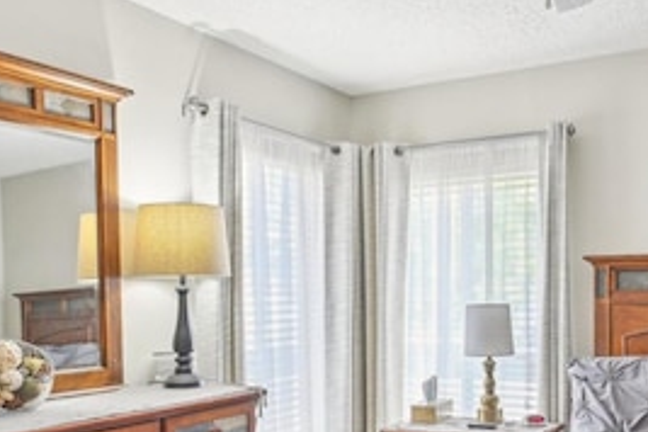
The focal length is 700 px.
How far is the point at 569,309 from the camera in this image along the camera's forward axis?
3.50 metres

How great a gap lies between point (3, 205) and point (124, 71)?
80cm

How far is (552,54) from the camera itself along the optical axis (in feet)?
12.1

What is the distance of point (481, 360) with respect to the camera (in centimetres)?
381

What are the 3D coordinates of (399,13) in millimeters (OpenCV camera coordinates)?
(357, -882, 3246)

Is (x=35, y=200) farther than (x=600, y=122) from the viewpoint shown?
No

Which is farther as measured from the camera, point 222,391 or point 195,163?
point 195,163

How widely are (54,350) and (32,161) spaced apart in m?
0.72

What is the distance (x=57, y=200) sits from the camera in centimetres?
293

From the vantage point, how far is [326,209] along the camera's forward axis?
4172mm

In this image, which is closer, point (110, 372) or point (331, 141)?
point (110, 372)

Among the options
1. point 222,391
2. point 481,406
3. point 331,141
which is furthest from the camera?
point 331,141

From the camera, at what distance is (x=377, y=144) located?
4.32 meters

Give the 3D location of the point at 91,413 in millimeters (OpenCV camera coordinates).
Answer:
(-750, 660, 2367)

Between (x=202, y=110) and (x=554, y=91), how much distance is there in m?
1.85

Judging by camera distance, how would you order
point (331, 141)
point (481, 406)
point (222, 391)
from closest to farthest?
point (222, 391) → point (481, 406) → point (331, 141)

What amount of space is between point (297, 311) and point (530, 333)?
4.22 feet

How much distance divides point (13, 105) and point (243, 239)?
1133 mm

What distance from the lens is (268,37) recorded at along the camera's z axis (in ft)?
11.9

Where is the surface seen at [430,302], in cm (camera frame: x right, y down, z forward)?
(63, 51, 400)

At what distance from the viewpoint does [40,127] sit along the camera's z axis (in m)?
2.87

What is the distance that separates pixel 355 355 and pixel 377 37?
175 centimetres

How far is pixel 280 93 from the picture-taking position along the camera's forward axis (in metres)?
4.01
